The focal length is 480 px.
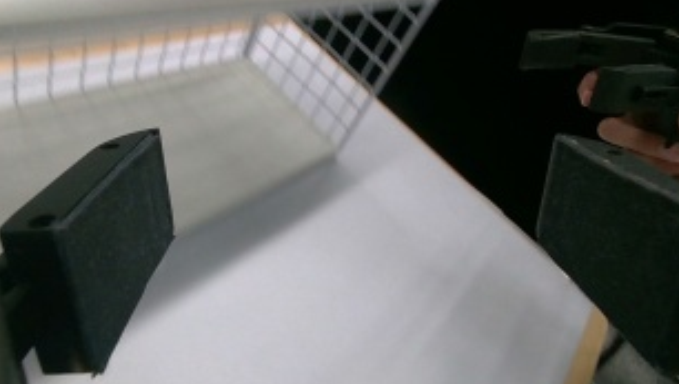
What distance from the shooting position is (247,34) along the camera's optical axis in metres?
0.54

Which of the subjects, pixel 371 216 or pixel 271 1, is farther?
pixel 371 216

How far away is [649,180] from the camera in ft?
0.27

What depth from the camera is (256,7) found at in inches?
9.08

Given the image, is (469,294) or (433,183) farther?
(433,183)

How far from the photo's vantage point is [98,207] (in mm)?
74

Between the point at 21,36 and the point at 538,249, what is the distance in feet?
1.80

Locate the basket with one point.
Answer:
[342, 72]

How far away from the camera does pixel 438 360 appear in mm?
397

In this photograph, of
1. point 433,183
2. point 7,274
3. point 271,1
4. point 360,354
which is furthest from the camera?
point 433,183

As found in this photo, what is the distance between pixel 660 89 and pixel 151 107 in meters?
0.37

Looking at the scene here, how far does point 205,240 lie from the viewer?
0.37 metres

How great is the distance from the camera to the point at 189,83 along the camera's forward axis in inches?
17.99

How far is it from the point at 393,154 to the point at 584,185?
470 mm

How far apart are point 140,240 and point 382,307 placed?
1.100 ft

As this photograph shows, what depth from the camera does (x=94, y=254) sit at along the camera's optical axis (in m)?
0.07

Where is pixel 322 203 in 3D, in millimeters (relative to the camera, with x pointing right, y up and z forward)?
(-16, -10, 453)

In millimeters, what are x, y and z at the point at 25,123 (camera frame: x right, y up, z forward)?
(-233, 51, 346)
